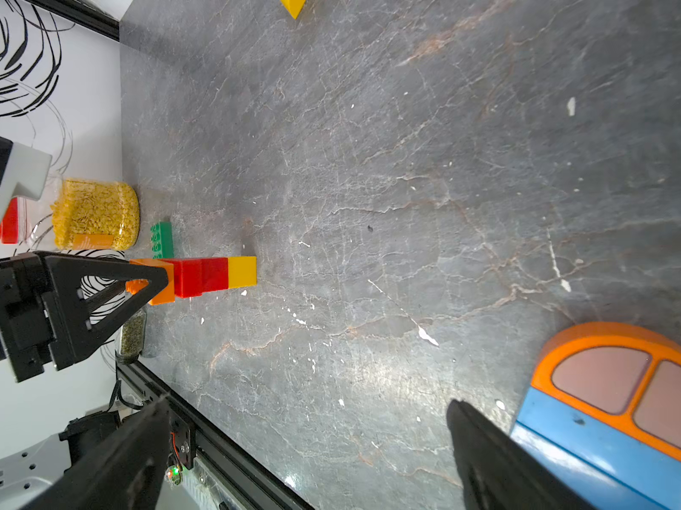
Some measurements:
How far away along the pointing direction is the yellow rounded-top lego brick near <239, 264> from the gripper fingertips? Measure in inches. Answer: 8
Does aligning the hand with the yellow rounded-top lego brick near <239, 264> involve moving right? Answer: No
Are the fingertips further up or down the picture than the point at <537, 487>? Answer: Up
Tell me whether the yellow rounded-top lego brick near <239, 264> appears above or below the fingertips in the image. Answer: Above
